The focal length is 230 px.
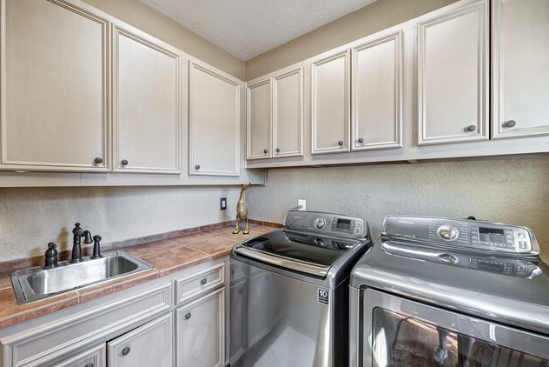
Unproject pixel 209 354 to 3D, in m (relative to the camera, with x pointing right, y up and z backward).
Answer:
(-0.42, -1.10, -1.46)

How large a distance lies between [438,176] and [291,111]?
1.14 meters

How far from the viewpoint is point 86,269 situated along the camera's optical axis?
1342 mm

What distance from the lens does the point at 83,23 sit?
118cm

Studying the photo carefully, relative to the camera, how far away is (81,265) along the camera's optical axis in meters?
1.32

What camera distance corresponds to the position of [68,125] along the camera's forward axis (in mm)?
1135

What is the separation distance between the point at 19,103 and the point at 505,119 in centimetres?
224

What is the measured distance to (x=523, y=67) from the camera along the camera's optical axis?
3.46 ft

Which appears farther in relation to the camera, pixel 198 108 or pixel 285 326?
pixel 198 108

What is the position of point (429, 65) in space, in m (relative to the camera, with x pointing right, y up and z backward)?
(0.86, 0.66, -1.26)

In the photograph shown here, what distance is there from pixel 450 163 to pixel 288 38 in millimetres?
1688

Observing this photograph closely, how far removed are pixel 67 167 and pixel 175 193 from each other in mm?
833

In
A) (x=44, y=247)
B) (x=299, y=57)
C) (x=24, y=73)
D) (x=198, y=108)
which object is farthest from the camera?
(x=299, y=57)

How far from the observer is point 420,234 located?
1304 mm

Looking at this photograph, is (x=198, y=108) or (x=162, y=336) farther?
(x=198, y=108)

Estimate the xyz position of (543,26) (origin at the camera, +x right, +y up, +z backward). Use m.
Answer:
(1.22, 0.71, -1.03)

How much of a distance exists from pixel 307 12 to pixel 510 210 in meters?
1.89

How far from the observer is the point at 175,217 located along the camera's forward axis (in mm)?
1916

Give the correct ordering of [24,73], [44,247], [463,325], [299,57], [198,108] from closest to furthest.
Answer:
[463,325]
[24,73]
[44,247]
[198,108]
[299,57]

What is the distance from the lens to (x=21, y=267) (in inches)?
48.0

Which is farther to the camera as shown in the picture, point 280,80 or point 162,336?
point 280,80

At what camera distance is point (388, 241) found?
1.38m

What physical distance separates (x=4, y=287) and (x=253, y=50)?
2397 millimetres
